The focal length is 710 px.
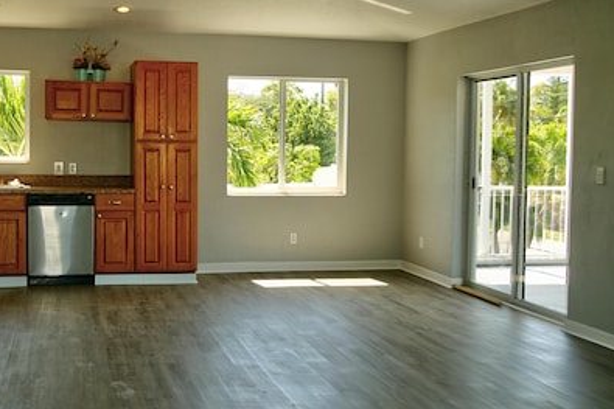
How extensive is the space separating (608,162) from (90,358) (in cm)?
379

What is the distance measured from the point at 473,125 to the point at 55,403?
192 inches

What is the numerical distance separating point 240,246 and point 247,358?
320cm

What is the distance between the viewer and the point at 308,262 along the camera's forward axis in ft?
26.2

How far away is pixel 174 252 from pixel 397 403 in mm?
3627

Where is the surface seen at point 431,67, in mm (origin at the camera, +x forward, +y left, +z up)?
(7590, -1306, 1453)

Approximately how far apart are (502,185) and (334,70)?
7.87 feet

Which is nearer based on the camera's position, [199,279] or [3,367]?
[3,367]

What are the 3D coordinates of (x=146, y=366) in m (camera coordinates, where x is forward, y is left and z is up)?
(4.34, 0.99, -1.00)

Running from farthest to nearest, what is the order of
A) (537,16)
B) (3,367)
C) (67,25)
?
(67,25)
(537,16)
(3,367)

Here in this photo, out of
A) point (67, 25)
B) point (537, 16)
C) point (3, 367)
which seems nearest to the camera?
point (3, 367)

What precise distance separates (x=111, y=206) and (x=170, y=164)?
28.0 inches

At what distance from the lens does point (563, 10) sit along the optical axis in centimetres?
558

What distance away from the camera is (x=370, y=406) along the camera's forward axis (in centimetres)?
382

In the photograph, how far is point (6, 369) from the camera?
4163mm

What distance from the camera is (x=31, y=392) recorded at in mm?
3786

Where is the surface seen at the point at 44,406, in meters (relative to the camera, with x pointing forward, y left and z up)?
(3.59, 1.36, -1.05)

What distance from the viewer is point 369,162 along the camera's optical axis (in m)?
8.13

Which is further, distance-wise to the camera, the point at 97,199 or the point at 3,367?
the point at 97,199

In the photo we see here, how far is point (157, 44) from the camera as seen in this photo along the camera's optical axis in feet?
24.1

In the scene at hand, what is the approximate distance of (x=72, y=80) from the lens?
23.2ft

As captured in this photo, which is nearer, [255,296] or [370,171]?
[255,296]

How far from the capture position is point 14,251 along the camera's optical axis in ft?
21.5
